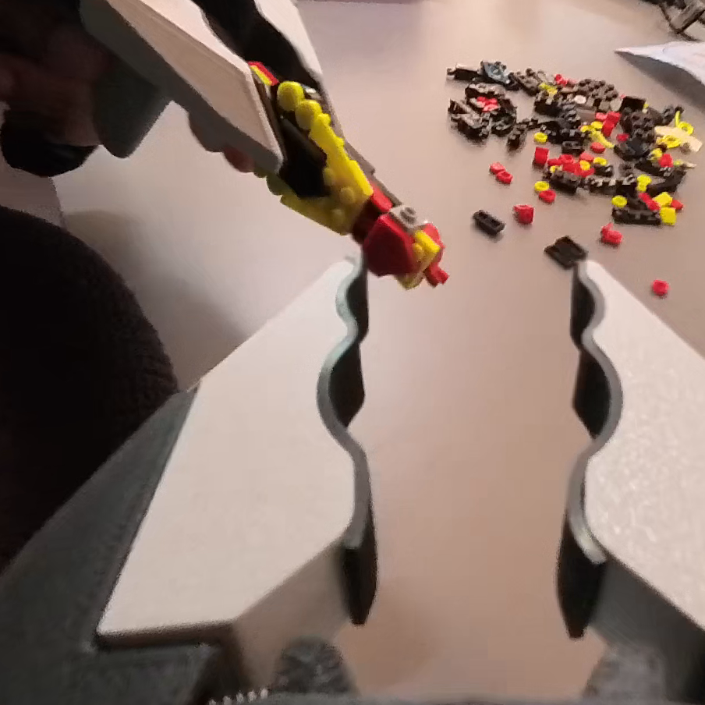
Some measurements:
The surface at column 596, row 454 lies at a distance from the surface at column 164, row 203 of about twenty-seven centimetres.
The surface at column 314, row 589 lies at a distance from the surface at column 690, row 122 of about forty-six centimetres.
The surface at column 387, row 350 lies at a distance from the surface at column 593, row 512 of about nineteen centimetres.
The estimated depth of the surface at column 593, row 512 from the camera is seven centimetres.
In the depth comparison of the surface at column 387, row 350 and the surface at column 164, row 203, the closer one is the surface at column 387, row 350.
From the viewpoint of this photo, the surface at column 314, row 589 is seven centimetres away.
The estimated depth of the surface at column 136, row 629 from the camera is seven centimetres.
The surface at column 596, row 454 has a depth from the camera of eight centimetres.
